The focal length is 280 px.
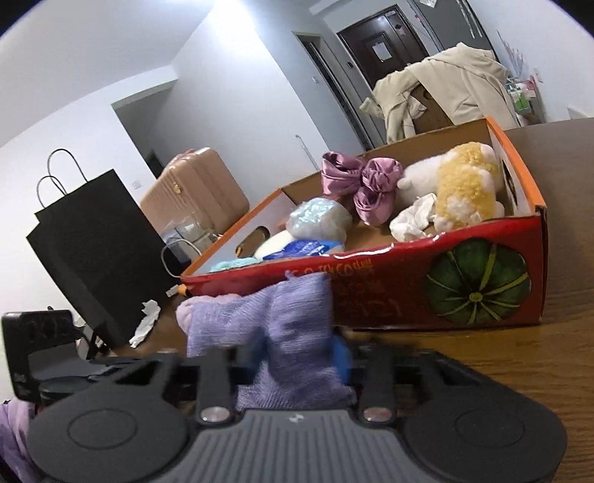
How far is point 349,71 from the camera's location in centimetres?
342.0

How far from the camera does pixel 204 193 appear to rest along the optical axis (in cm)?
63.0

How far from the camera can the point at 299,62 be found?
250.2cm

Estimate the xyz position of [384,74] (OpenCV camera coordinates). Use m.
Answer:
(1.376, -3.132, 3.485)

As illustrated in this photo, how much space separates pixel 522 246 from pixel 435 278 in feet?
0.155

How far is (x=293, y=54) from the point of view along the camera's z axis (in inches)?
96.38

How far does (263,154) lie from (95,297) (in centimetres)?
296.9

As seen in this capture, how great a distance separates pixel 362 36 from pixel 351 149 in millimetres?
2329

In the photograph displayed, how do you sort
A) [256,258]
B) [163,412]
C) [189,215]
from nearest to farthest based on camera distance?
1. [163,412]
2. [256,258]
3. [189,215]

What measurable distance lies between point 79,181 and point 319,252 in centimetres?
293.8

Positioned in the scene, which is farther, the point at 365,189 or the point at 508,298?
the point at 365,189

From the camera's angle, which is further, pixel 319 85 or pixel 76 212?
pixel 319 85

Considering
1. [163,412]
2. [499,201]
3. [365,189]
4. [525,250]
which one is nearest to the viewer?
[163,412]

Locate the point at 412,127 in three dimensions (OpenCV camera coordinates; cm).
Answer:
(41.0, -50.5, 84.0)

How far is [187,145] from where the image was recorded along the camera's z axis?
350.2 cm

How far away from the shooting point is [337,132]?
286.2cm

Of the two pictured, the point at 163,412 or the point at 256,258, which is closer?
the point at 163,412

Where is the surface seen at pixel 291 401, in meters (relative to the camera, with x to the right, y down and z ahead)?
(-0.003, 0.067, 0.128)

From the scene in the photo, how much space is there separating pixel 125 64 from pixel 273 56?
68.46 inches

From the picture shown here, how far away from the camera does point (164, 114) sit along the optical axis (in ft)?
10.670

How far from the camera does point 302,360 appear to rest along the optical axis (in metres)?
0.127

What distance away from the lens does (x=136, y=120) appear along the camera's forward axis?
3507 mm

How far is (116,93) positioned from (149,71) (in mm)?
616
